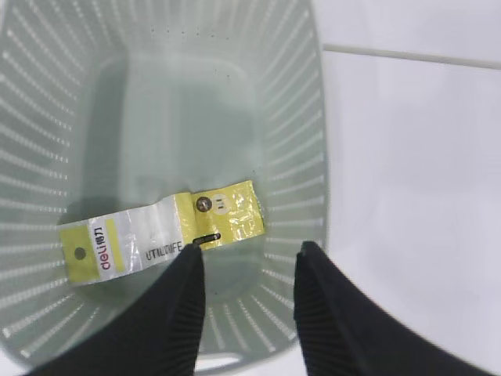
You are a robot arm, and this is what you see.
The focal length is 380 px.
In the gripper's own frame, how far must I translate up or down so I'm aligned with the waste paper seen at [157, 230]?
It's 6.0 centimetres down in the gripper's frame.

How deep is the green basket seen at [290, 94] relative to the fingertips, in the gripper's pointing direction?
Something like 12.5 centimetres.

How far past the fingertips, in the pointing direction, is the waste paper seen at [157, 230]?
About 10.7 centimetres.

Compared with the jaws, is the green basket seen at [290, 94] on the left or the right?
Looks like right.

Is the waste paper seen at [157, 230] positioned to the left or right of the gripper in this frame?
Confirmed: left.

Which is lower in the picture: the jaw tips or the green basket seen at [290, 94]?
In the picture, the jaw tips appear lower than the green basket seen at [290, 94].

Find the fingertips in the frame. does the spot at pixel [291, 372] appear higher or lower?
In the frame, the spot at pixel [291, 372] appears lower than the fingertips.

